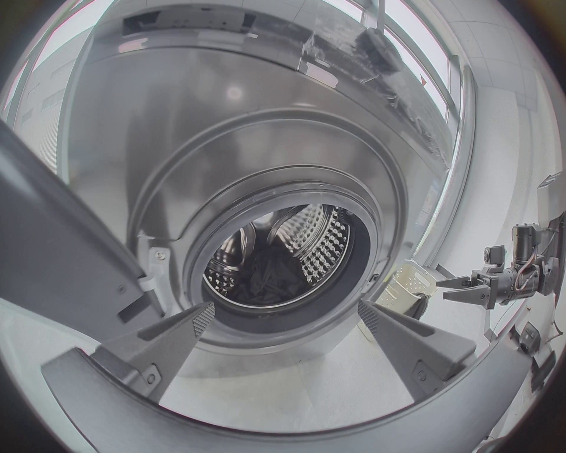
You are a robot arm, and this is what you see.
distance camera to the surface at 264,244:
0.503 metres
point-to-point distance the surface at 264,244–the surface at 251,355:
0.322 metres
the surface at 259,208 depth:
0.147 metres
further back: the surface at 415,282 or the surface at 251,355:
The surface at 415,282
larger camera distance the surface at 195,248 or the surface at 274,296:
The surface at 274,296
